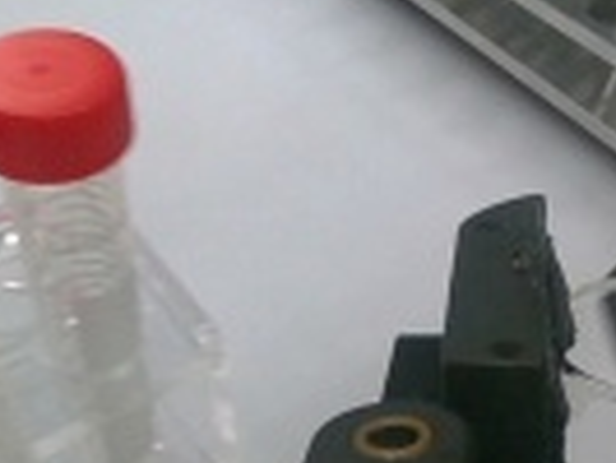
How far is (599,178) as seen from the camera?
31.7 cm

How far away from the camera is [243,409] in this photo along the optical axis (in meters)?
0.257

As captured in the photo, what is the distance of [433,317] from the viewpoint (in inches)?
10.92

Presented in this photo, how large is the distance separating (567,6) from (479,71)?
0.175ft

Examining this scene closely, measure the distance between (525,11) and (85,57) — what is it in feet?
0.737

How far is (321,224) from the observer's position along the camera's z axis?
11.93 inches

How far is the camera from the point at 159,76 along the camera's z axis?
353mm

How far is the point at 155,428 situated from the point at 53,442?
0.064 feet

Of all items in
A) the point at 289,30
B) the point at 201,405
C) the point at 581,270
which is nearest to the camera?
the point at 201,405

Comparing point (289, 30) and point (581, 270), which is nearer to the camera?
point (581, 270)

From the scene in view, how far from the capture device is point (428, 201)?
31.0cm

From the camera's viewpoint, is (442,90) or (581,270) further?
(442,90)

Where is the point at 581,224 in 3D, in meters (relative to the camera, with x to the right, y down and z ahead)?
(0.084, -0.002, 0.302)

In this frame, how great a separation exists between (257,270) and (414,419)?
0.713ft

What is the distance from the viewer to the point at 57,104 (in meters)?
0.138

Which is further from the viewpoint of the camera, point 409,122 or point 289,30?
point 289,30

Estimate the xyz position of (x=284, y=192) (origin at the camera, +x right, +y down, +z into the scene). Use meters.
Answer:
(-0.006, -0.012, 0.313)

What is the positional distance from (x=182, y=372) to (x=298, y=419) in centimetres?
7.9

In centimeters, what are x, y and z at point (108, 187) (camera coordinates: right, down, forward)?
(-2.7, -0.6, 15.0)

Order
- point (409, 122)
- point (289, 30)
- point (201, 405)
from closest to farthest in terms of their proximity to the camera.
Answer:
point (201, 405) → point (409, 122) → point (289, 30)

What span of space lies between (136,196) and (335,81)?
0.272ft

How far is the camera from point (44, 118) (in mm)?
137

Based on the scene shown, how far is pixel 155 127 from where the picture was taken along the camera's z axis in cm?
33.5
